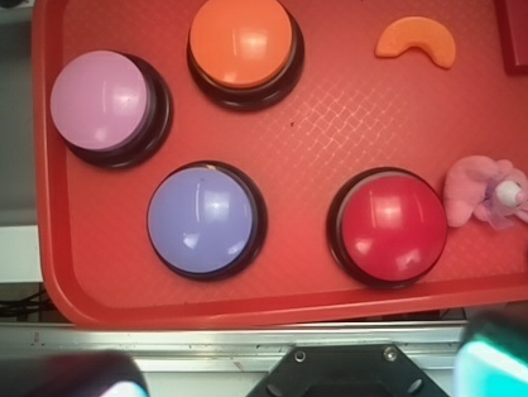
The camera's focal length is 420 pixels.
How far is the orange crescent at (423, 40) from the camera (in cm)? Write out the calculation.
Actual size: about 5.8 cm
Endpoints: (381, 33), (455, 46)
Size in the image = sqrt((455 - 381)^2 + (46 - 33)^2) = 75 px
Depth = focal length * actual size / size in the image = 420 * 5.8 / 75 = 32.5 cm
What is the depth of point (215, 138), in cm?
32.1
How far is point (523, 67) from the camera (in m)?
0.32
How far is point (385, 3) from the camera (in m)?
0.33
